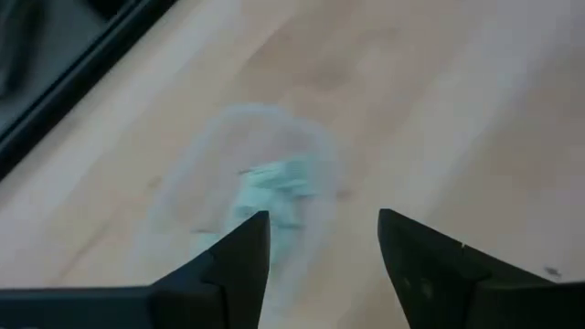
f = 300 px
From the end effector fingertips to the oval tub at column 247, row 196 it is 5 in.
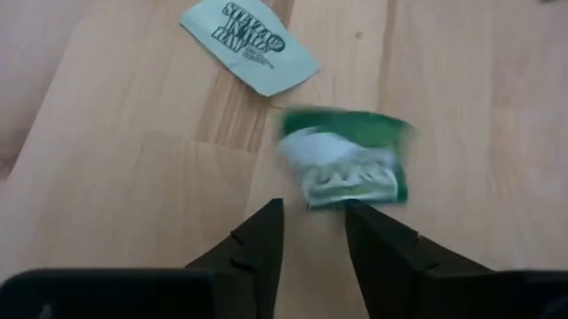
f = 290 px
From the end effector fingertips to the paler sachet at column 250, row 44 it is 3 in.
